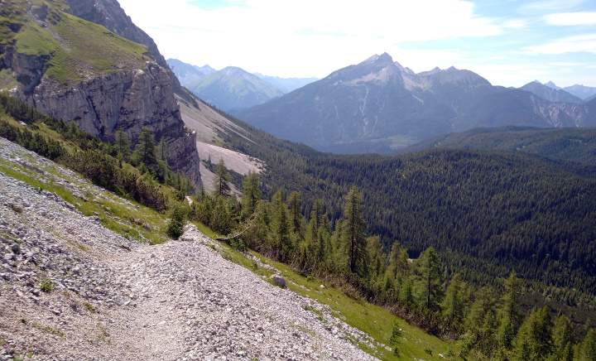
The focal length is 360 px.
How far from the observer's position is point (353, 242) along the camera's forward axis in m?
63.6

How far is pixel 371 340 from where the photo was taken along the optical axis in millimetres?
33344

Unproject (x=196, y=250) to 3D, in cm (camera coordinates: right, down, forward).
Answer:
(-974, 672, 3422)

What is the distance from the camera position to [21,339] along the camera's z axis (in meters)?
13.8

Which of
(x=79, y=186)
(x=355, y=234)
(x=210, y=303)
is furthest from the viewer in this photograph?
(x=355, y=234)

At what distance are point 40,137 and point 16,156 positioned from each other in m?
12.2

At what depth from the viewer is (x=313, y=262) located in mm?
56219

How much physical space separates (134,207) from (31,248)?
23.7 metres

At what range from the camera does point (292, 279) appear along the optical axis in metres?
43.7

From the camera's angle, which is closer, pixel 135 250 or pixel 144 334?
pixel 144 334

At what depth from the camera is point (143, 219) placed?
1581 inches

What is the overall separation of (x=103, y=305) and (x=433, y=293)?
5997 cm

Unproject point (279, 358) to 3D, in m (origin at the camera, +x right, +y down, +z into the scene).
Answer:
(-1.09, 10.43, 20.83)

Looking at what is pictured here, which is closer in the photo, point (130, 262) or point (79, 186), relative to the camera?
point (130, 262)

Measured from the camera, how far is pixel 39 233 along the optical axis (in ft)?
75.5

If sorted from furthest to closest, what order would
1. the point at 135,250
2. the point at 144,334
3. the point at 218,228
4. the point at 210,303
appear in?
the point at 218,228, the point at 135,250, the point at 210,303, the point at 144,334

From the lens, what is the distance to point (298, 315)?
30.3m

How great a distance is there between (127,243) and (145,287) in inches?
357

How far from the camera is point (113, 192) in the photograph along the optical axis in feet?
153

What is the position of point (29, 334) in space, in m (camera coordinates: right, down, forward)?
(-10.85, 6.20, 14.40)

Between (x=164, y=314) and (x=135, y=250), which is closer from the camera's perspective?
(x=164, y=314)

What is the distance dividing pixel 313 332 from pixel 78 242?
19.0 m

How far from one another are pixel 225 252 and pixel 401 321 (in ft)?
89.4
